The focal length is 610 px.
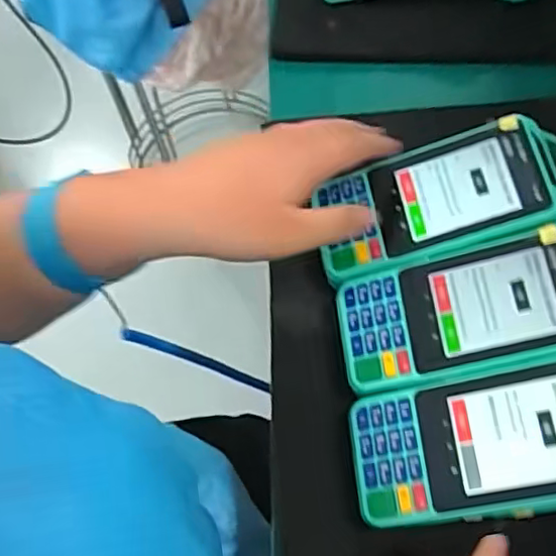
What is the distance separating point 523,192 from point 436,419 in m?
0.145

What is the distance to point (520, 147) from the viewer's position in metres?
0.370

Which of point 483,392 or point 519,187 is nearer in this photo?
point 483,392

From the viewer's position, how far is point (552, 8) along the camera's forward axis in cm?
48.7

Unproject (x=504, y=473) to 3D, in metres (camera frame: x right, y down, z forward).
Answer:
(0.117, 0.101, 0.298)

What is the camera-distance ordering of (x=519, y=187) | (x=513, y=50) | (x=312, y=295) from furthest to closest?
(x=513, y=50)
(x=312, y=295)
(x=519, y=187)

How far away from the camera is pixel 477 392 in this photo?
321 millimetres

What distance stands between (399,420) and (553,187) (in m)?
0.166

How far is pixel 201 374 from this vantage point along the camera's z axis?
2.036 ft

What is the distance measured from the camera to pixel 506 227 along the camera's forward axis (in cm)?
35.0

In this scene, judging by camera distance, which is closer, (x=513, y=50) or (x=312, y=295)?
(x=312, y=295)

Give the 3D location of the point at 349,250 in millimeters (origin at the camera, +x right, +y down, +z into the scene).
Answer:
(46, -16, 384)

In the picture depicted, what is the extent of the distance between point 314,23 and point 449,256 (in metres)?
0.258

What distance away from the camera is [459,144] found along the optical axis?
1.269 feet

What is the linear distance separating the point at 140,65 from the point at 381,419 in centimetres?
63.6

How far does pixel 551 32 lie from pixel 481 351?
298mm

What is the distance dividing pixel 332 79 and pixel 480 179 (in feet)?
0.640

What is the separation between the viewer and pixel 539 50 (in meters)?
0.483

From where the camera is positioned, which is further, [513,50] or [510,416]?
[513,50]

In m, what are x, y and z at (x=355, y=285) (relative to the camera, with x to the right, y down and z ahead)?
(0.048, 0.005, 0.372)

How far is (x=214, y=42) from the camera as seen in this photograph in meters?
0.800

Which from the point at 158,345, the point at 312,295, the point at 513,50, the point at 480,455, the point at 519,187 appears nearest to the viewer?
the point at 480,455

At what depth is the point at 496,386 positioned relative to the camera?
31.8cm
